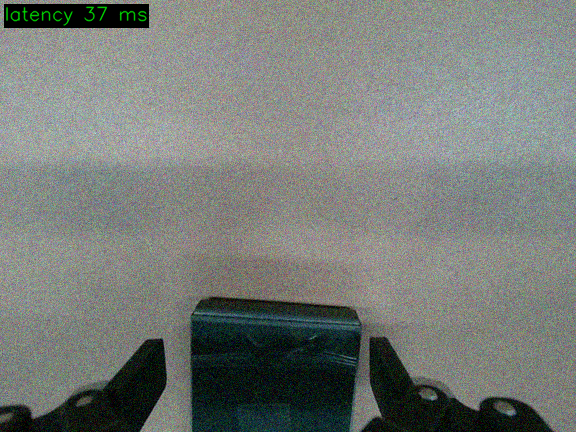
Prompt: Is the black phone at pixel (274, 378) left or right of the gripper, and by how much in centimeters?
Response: right: 0.4 cm

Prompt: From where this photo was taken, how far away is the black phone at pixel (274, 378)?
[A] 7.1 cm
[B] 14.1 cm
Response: [B] 14.1 cm

